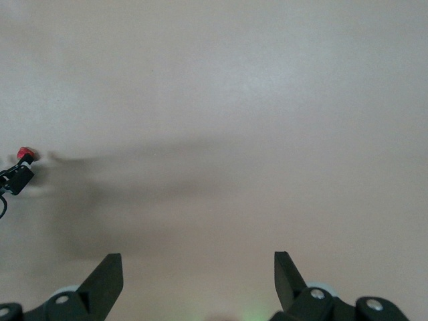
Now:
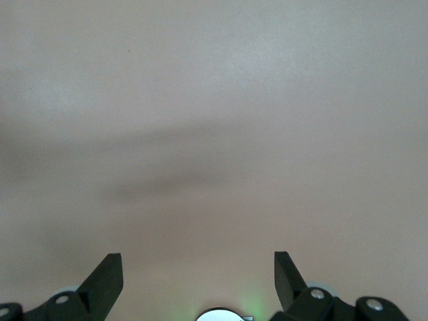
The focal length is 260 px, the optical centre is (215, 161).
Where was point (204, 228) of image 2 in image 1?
[211, 241]
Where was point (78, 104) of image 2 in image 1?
[100, 117]
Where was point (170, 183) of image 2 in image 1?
[182, 196]
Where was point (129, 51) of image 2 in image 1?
[152, 70]
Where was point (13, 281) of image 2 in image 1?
[18, 286]
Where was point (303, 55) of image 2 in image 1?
[313, 82]
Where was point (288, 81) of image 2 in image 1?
[298, 105]
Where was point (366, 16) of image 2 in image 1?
[371, 50]
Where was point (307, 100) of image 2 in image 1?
[316, 124]
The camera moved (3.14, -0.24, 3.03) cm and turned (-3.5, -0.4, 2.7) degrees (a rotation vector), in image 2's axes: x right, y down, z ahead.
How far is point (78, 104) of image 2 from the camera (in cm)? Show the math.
In image 1: (100, 117)
Lens distortion: small
With the camera's turn undone = (100, 117) rotated by (3.5, 0.4, -2.7) degrees = (99, 106)
Shift in x = 99 - 78 = 21 px
Pixels from centre = 99 - 215 = -116 px
Depth = (focal length × move right - pixels from centre × move ahead) / shift = (260 × 3.14 - (-116) × 3.03) / 21 = (816.4 - (-351.48)) / 21 = 1167.88 / 21 = 55.6 cm
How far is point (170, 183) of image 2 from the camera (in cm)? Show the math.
In image 1: (182, 196)
Lens distortion: small
With the camera's turn undone = (182, 196) rotated by (3.5, 0.4, -2.7) degrees = (185, 181)
Shift in x = 185 - 170 = 15 px
Pixels from centre = 185 - 215 = -30 px
Depth = (focal length × move right - pixels from centre × move ahead) / shift = (260 × 3.14 - (-30) × 3.03) / 15 = (816.4 - (-90.9)) / 15 = 907.3 / 15 = 60.5 cm
